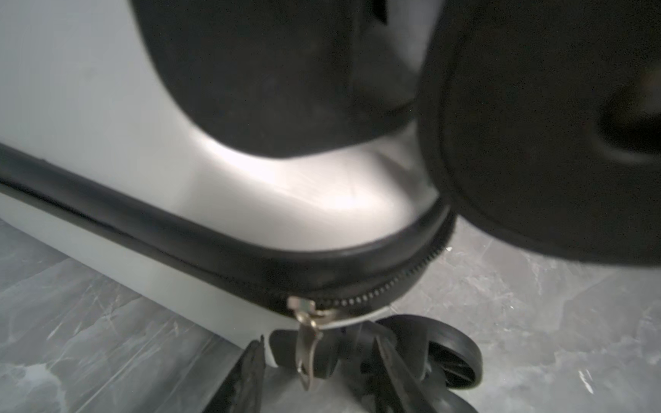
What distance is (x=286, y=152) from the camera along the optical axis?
0.061 metres

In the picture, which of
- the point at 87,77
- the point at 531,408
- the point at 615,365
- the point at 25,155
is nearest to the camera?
the point at 87,77

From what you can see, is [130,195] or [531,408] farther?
[531,408]

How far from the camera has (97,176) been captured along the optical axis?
75mm

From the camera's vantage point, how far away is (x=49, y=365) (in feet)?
0.527

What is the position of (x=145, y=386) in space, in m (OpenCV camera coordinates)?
(-0.118, 0.107, 0.156)

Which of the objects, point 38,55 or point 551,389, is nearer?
point 38,55

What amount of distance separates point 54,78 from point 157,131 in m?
0.032

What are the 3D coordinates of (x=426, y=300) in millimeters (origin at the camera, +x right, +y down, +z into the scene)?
(76, 71, 208)

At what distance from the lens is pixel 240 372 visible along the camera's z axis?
0.240 feet

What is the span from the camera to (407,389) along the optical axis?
67mm

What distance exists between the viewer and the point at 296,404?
0.155 meters

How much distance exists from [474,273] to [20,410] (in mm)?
327

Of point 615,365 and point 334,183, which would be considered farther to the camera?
point 615,365

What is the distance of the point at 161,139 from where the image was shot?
0.202 feet

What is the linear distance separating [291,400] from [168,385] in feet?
0.259

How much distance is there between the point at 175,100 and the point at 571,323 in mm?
282

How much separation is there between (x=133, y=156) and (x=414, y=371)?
5.25 inches

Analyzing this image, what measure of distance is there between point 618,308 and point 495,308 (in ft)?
0.325

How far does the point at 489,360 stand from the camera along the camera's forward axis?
0.589 ft

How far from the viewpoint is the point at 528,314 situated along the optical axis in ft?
0.669

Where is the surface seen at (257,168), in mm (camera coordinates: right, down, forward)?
(-18, -8, 61)

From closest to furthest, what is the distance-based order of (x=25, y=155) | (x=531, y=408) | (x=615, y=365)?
(x=25, y=155)
(x=531, y=408)
(x=615, y=365)
